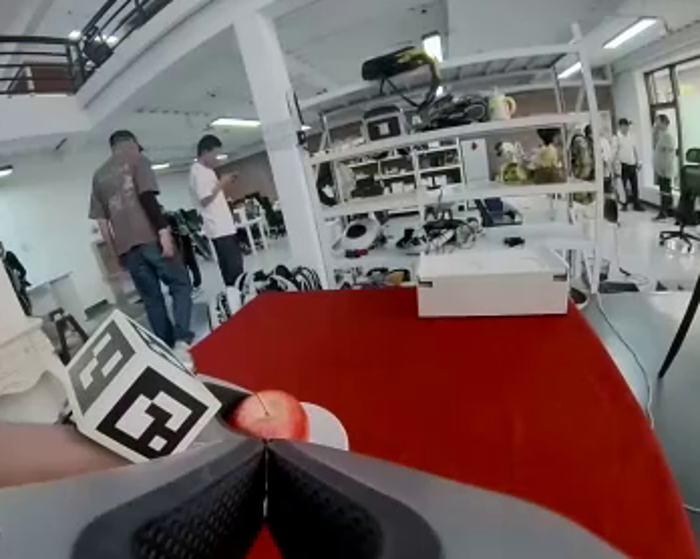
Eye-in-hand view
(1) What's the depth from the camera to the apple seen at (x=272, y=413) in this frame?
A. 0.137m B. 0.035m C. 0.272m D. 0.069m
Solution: C. 0.272m
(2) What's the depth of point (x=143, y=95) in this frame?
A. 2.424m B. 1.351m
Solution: A. 2.424m
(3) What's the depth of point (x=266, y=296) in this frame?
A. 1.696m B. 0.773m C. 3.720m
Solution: B. 0.773m
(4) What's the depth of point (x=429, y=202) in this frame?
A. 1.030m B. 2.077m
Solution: B. 2.077m
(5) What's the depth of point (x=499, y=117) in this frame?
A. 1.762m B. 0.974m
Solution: A. 1.762m
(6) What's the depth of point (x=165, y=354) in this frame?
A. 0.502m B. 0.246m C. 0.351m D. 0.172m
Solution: D. 0.172m
